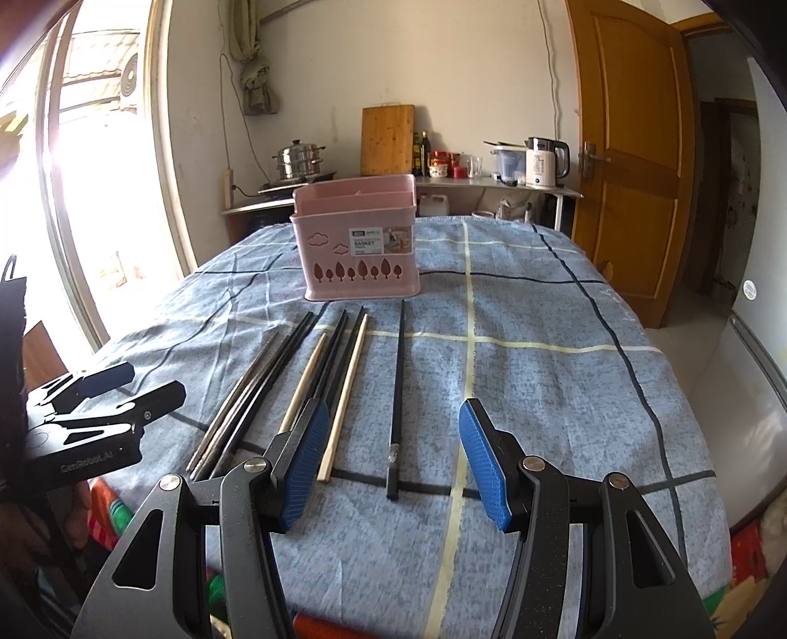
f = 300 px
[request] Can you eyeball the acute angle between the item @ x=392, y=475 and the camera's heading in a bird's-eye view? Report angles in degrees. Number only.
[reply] 6
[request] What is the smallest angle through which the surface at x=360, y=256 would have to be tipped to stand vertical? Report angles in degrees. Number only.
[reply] 4
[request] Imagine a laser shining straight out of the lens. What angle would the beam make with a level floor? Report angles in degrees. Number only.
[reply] 32
